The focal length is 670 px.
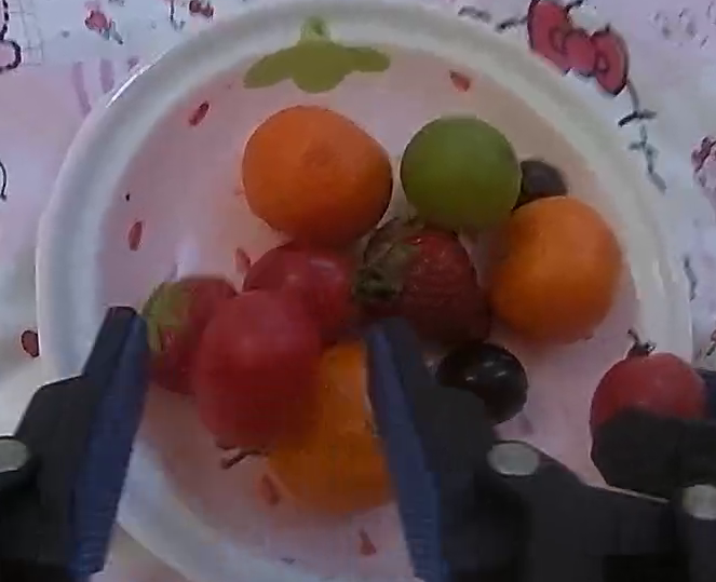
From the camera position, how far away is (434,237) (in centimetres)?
18.3

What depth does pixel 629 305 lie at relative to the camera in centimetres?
21.5

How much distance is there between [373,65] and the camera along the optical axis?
22.1 cm

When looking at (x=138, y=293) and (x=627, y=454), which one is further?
(x=138, y=293)

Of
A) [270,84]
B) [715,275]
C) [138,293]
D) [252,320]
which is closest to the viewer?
[252,320]

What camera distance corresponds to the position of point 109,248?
6.87 inches

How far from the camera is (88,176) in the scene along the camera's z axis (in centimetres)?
16.9

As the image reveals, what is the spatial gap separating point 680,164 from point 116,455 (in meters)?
0.238

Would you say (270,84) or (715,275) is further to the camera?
(715,275)

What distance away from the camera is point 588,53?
0.793 ft

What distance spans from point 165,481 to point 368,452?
0.164ft

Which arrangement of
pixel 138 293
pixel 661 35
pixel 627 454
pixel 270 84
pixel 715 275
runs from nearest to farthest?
1. pixel 627 454
2. pixel 138 293
3. pixel 270 84
4. pixel 715 275
5. pixel 661 35

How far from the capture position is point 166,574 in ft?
0.491

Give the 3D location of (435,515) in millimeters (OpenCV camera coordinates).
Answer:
(10, 29, 82)

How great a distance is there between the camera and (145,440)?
16.0 cm

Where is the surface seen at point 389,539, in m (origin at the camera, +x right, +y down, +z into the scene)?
(0.010, 0.069, 0.176)

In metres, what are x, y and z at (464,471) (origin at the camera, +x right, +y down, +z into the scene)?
(0.015, 0.024, 0.087)

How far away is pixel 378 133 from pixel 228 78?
0.181ft

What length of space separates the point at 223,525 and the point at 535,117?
0.169 m

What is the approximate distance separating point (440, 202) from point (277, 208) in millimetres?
44

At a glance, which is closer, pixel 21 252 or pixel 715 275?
pixel 21 252

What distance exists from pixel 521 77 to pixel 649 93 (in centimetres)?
6.5

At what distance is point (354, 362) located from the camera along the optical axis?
6.53 inches
